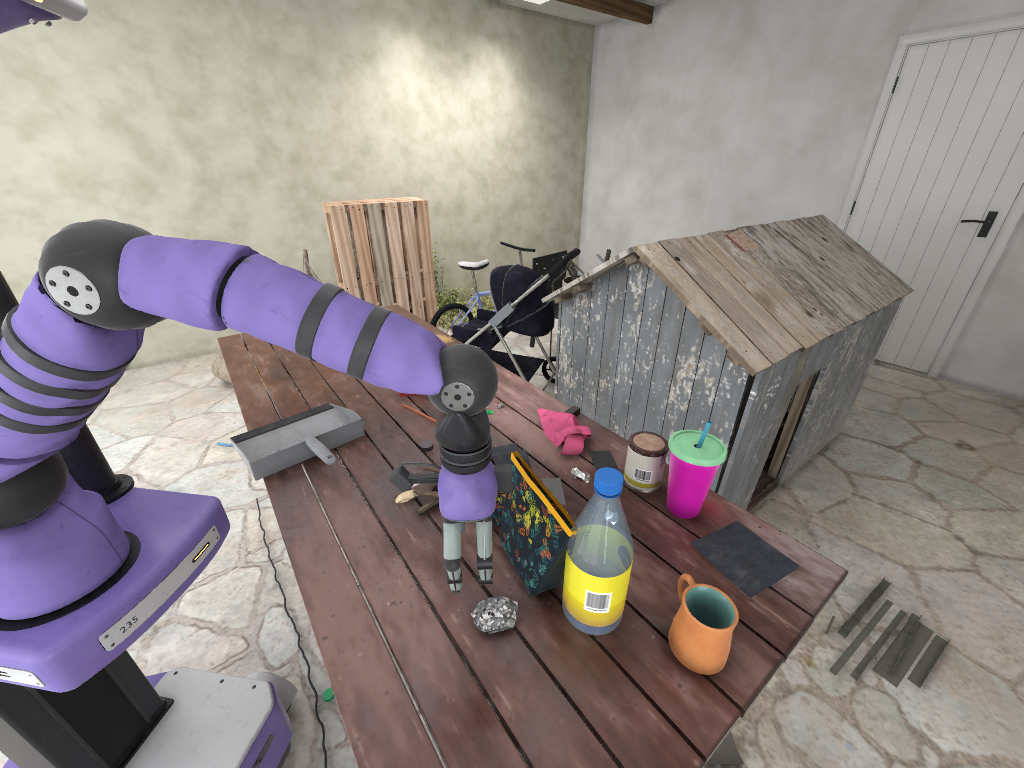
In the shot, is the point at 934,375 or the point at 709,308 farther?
the point at 934,375

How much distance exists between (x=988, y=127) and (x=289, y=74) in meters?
4.508

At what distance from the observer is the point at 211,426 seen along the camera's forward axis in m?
2.446

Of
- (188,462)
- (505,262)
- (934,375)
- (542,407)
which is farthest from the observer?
(505,262)

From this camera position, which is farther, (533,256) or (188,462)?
(533,256)

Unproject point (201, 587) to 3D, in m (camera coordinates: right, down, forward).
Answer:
(-1.117, 0.732, 1.516)

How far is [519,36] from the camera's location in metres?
3.917

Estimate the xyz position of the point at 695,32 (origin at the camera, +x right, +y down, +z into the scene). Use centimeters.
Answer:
(156.7, -300.1, 360.0)

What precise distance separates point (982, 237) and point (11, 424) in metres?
4.189

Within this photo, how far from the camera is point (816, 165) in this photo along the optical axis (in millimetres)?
3189

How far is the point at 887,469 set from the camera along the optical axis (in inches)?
82.12

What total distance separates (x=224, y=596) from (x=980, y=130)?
454.6cm

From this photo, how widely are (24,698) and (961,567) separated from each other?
2.652 meters

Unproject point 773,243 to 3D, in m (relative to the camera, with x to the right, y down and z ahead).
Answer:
(1.095, -0.589, 1.766)

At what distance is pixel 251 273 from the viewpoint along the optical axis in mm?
368

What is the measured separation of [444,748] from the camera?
0.478m

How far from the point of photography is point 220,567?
159.1 centimetres

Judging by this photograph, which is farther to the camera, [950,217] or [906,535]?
[950,217]

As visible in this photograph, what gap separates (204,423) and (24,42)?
229.2 cm

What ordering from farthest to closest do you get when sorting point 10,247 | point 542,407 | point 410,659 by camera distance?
point 10,247
point 542,407
point 410,659

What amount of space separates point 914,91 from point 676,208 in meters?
1.763

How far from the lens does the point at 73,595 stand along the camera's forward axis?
1.824 ft

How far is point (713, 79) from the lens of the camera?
11.775 ft
